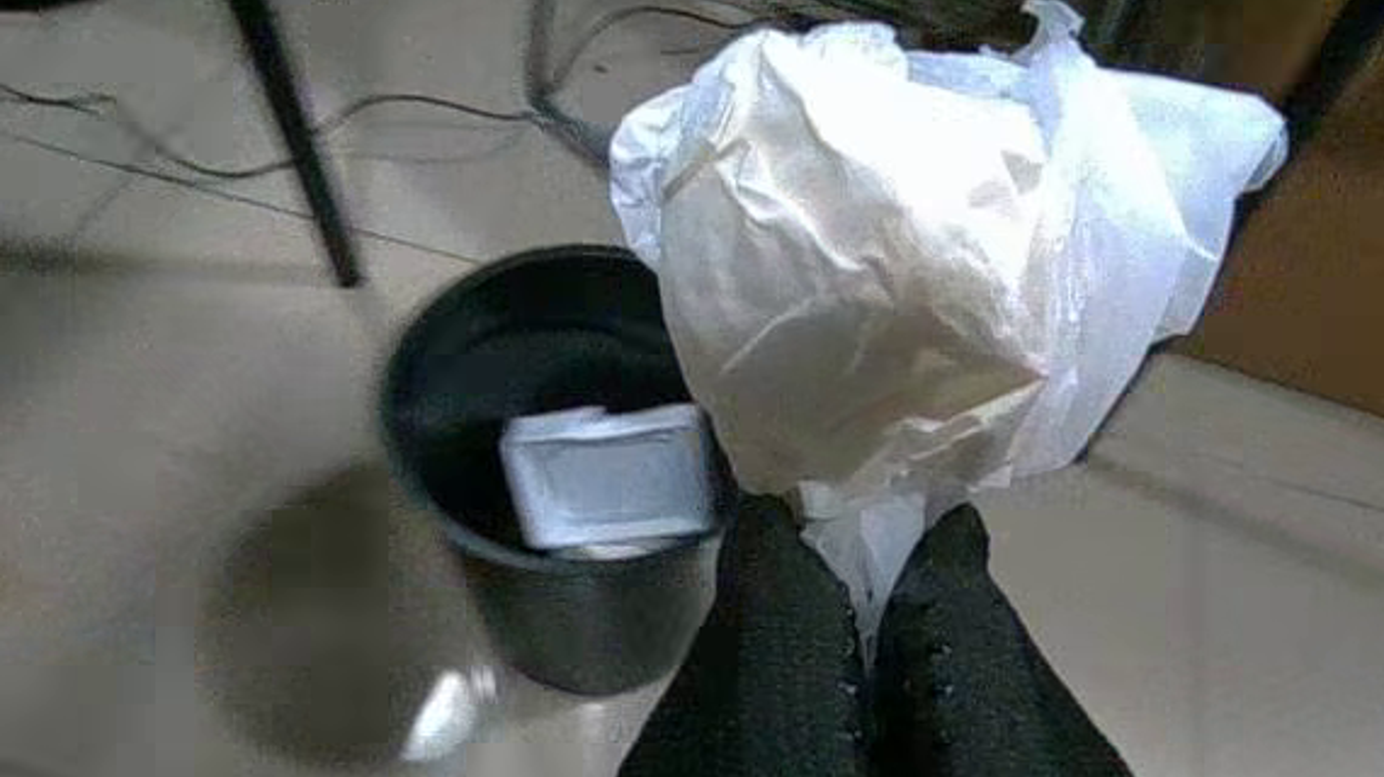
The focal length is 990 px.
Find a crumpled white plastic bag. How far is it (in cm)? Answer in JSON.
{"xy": [899, 280], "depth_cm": 7.5}
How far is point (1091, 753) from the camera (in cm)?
6.4
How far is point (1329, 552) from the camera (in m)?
0.876
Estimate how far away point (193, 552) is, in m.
0.773
